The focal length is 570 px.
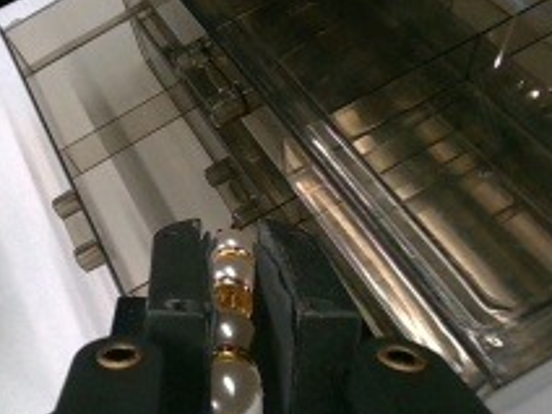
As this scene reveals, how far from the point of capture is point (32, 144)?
28.8 centimetres

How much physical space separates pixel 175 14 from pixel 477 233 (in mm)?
142

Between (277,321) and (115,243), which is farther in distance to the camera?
(115,243)

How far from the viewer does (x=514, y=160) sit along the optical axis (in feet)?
0.828

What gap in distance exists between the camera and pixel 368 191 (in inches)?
5.23

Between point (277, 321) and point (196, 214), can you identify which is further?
point (196, 214)

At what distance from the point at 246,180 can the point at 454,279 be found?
126 mm

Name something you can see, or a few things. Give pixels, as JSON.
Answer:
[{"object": "pearl bracelet", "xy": [227, 355]}]

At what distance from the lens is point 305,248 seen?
3.61 inches

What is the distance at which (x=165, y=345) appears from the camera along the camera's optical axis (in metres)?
0.071

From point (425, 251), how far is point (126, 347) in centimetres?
7.5

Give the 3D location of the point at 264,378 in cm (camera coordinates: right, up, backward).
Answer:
(-0.2, -2.6, -8.5)

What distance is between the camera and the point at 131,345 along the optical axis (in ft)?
0.225

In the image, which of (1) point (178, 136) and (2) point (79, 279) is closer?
(2) point (79, 279)

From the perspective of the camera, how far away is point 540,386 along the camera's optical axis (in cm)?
21.2

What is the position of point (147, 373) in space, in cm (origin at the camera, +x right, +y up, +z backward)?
(-1.5, -1.9, -6.4)

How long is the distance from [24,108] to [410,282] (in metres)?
0.255

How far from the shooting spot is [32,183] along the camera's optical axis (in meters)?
0.275
